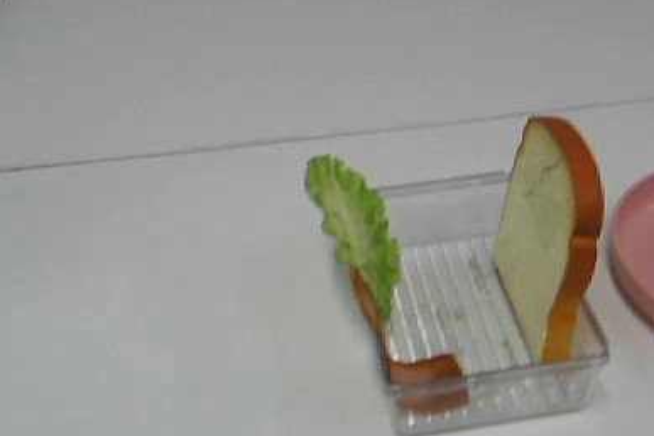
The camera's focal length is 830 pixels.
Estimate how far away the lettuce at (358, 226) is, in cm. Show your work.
Actual span ≈ 11.1 cm
Edge pixels: (329, 156), (392, 308)
Span in the image = √((392 - 329)² + (308 - 156)²) = 165 px
Distance = focal length · actual span / span in the image = 830 · 11.1 / 165 = 55.8 cm
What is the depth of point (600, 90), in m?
0.798
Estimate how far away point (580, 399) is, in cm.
50.1
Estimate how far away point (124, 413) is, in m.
0.511
